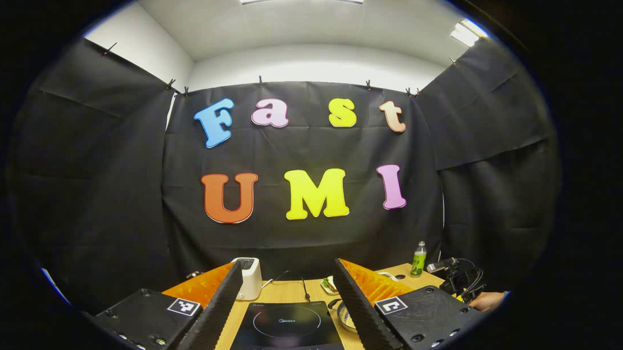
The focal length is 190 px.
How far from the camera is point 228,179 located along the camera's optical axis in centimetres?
91.8

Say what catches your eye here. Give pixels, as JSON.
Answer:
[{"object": "cooktop", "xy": [287, 332]}]

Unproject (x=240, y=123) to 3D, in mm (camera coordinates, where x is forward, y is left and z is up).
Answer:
(1019, 429, 365)

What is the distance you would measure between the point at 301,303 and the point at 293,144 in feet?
2.984

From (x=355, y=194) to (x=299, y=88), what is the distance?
0.912m

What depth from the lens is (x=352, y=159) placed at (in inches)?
42.39

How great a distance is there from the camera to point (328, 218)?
96.0cm

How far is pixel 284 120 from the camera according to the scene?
107.4cm

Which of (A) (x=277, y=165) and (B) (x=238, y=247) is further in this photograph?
(A) (x=277, y=165)

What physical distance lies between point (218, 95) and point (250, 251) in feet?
3.875

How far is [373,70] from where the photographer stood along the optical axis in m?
1.563

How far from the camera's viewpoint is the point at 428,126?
121.6 cm

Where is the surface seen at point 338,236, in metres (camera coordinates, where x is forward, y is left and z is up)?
(0.933, -0.156, -0.377)

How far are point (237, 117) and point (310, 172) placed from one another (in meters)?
0.612

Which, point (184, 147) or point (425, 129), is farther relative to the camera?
point (425, 129)

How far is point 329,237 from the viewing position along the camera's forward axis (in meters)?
0.928

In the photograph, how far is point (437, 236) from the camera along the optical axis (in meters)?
0.901
